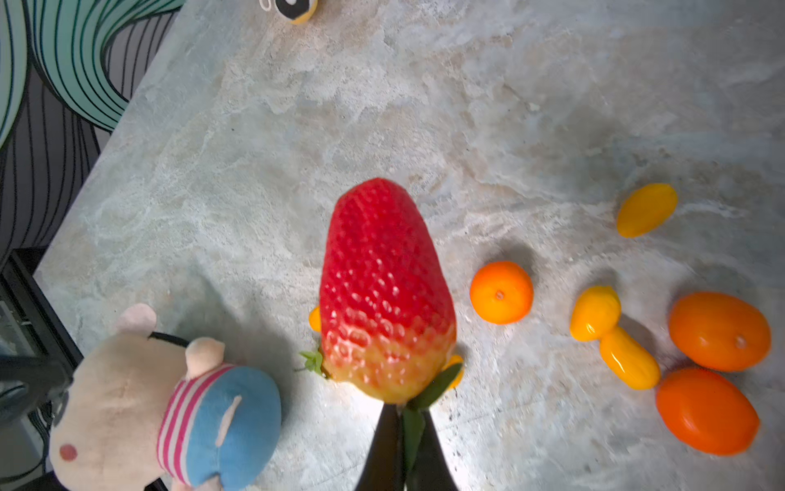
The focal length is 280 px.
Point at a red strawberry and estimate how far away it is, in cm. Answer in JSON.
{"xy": [386, 289], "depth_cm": 7.2}
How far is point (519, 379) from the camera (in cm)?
21.0
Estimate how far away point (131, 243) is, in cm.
32.2
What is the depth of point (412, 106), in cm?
24.2
